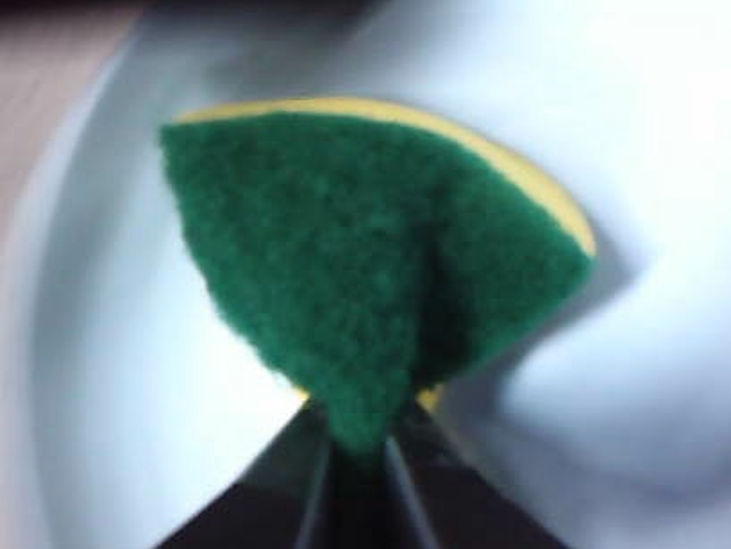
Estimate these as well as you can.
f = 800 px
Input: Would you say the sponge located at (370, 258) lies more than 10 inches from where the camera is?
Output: nope
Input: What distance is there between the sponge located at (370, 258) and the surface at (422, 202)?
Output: Somewhere around 0.9 inches.
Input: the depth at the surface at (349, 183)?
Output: The camera is 5.4 inches from the surface at (349, 183).
